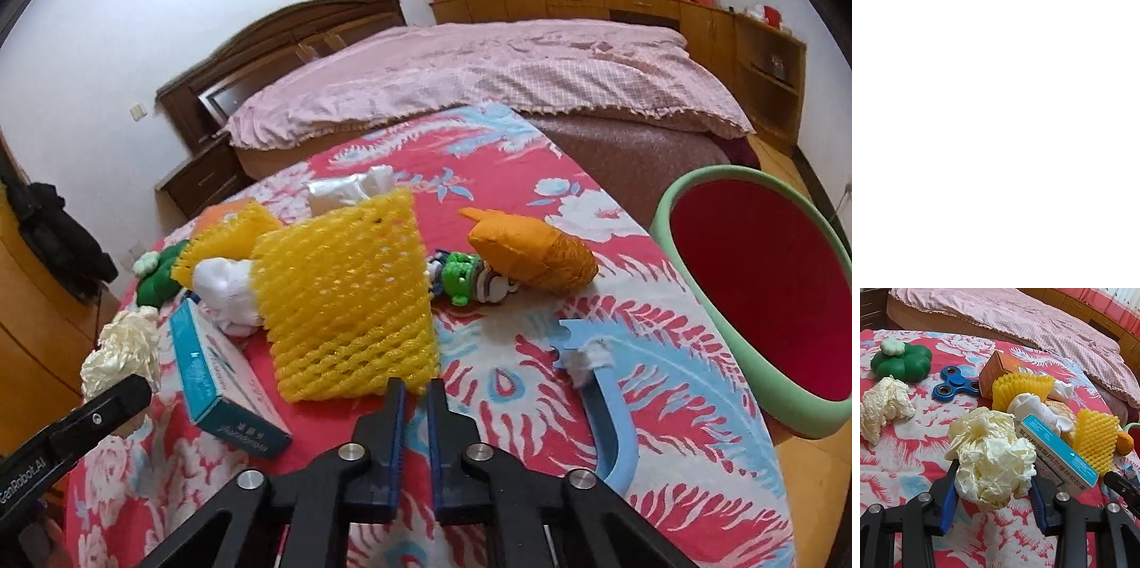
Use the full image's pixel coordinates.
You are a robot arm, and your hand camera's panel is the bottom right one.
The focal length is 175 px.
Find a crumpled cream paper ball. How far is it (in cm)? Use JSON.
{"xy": [992, 453], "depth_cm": 9.2}
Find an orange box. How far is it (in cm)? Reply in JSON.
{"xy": [998, 368], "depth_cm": 19.2}
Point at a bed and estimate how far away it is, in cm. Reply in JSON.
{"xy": [998, 308], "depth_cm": 86.0}
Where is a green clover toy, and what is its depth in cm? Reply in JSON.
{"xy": [901, 365], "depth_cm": 19.6}
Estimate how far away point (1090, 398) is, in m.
0.329
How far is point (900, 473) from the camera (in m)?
0.138
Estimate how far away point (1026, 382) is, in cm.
18.4
